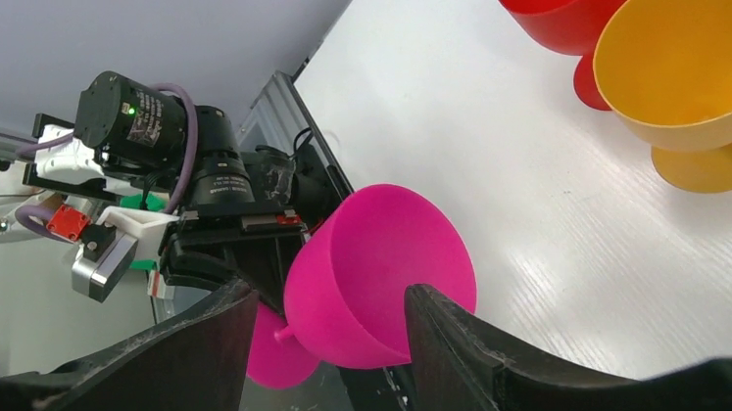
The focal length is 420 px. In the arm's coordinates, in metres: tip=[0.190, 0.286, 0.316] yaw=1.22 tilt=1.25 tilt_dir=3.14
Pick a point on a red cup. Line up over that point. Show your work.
Red cup: pixel (563, 23)
Spot straight below the gripper: (586, 313)
Gap right in the image ≈ 0.047 m (measured in the arm's xy plane; from this camera angle, the point appears left of the landing spot)
Gap up in the image ≈ 0.173 m
Image right, in the arm's axes = (cos(yaw), sin(yaw)) = (cos(1.22), sin(1.22)) = (0.344, 0.939)
Image up, in the arm's axes = (-sin(yaw), cos(yaw)) = (-0.939, 0.344)
Move = gap right × image right + gap up × image up = 0.047 × (0.344, 0.939) + 0.173 × (-0.939, 0.344) = (-0.146, 0.104) m
Goal = tip + move = (0.190, 0.286) + (-0.146, 0.104) = (0.044, 0.390) m
Distance to move = √((-0.146)² + 0.104²) = 0.179 m
Lined up already (within 0.02 m)? 0.179 ≥ 0.02, so no
